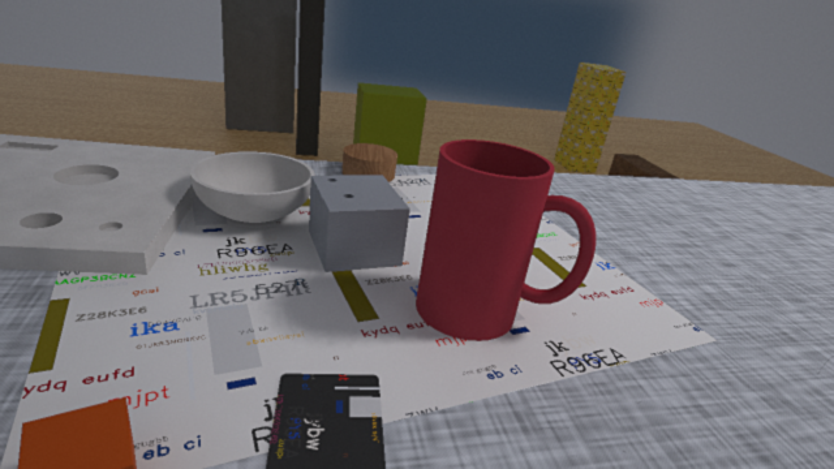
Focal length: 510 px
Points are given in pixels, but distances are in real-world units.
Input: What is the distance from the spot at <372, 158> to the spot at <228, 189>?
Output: 15 cm
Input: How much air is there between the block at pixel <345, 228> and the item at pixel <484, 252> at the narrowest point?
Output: 3 cm
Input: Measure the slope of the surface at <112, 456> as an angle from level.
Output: 0°
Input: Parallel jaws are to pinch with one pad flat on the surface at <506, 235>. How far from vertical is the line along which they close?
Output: 90°
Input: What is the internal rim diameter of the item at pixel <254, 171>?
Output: 9 cm
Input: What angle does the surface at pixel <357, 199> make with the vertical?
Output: 88°
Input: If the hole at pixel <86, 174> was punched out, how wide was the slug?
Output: 5 cm
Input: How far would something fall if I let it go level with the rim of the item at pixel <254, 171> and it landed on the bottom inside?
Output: 3 cm
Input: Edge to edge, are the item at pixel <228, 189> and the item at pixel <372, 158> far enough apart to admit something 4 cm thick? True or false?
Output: true
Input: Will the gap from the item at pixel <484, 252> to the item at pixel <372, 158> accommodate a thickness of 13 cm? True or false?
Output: true
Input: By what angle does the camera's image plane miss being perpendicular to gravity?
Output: 63°
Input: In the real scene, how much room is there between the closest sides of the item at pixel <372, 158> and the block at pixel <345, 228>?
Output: 10 cm
